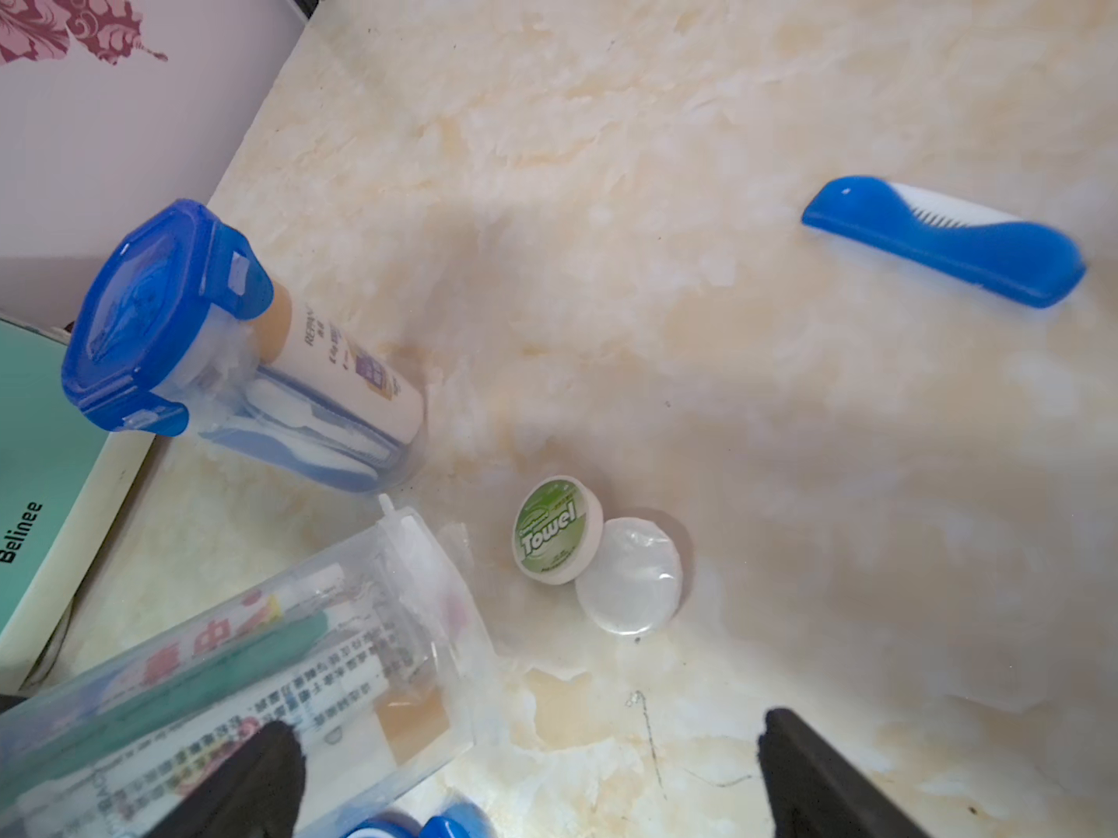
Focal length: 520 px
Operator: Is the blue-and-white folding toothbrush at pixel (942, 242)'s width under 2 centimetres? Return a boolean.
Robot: False
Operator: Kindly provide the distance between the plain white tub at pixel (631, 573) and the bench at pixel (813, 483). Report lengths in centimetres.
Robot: Around 8.0 centimetres
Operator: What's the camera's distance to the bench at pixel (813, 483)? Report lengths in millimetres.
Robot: Around 208 millimetres
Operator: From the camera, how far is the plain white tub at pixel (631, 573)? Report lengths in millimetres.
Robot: Around 221 millimetres
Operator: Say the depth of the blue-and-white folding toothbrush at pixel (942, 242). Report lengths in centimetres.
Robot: Around 20.9 centimetres
